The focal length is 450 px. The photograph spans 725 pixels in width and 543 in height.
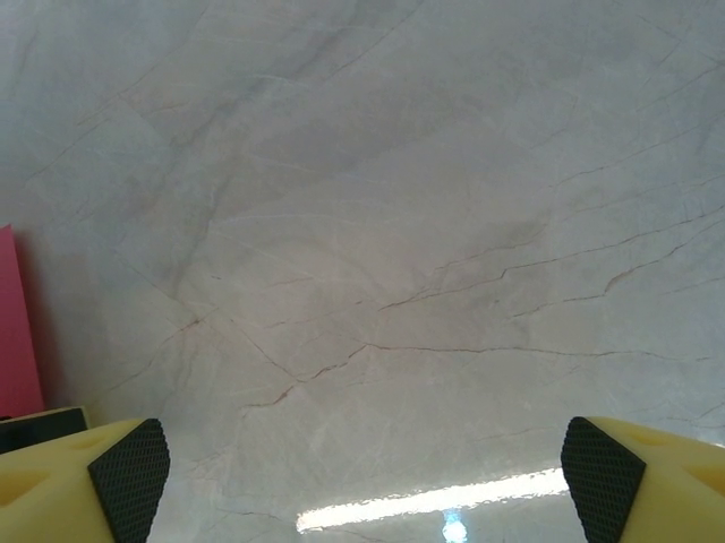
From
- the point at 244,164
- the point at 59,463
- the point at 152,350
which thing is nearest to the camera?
the point at 59,463

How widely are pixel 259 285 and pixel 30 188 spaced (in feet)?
0.482

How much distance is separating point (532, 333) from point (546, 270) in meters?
0.023

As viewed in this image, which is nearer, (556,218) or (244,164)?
(556,218)

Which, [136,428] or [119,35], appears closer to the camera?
[136,428]

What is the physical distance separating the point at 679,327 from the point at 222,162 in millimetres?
188

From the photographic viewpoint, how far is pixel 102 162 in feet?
0.719

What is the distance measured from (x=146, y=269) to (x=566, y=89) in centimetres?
19.5

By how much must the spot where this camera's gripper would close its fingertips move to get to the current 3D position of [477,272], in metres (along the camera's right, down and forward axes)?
(0.044, -0.035, 0.074)

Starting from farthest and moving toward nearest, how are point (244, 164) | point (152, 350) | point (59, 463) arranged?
1. point (152, 350)
2. point (244, 164)
3. point (59, 463)

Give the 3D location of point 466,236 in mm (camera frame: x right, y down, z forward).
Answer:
(41, -14, 168)

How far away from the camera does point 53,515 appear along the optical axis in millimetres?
62

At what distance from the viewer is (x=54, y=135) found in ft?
0.749

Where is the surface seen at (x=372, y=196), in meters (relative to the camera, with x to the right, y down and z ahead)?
(0.006, -0.031, 0.178)

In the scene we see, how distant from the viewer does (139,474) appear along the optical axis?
8.4 centimetres

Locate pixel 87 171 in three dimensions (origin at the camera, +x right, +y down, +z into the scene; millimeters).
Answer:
(-136, -51, 223)

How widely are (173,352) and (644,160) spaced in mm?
209

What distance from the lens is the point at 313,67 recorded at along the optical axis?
0.183m

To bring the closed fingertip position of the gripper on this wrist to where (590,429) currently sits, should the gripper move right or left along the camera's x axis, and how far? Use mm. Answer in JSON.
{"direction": "right", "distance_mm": 42}

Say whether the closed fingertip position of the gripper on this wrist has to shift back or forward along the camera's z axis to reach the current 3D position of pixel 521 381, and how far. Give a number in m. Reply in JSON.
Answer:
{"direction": "forward", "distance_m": 0.072}

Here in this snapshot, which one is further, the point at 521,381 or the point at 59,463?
the point at 521,381

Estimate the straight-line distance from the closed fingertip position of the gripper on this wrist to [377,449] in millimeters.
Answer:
98

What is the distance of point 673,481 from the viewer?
0.063m

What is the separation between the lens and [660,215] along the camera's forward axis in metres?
0.148

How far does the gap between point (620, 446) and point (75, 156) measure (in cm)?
25.6

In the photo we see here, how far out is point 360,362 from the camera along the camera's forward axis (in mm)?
183

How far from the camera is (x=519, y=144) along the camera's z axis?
160 millimetres
